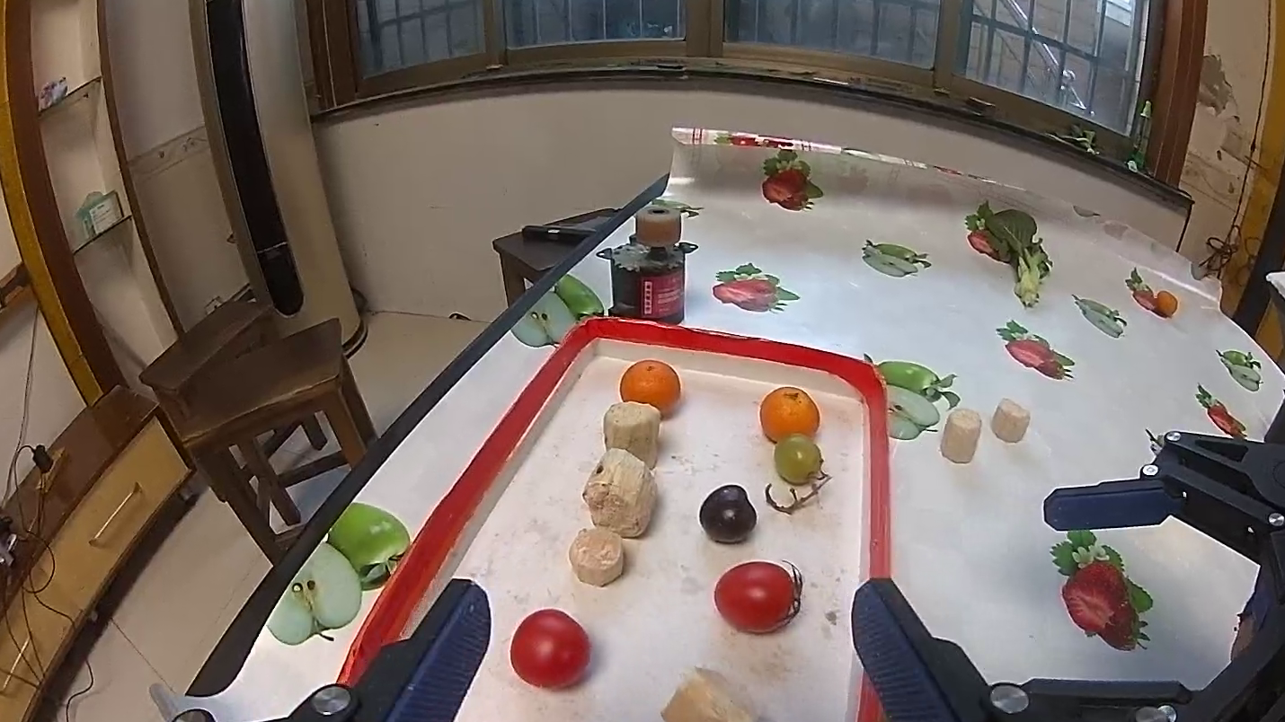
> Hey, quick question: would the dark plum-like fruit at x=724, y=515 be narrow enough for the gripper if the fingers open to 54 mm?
yes
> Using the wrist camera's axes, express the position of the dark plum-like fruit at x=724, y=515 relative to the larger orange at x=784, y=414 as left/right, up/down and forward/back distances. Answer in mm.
left: 39 mm; down: 51 mm; back: 47 mm
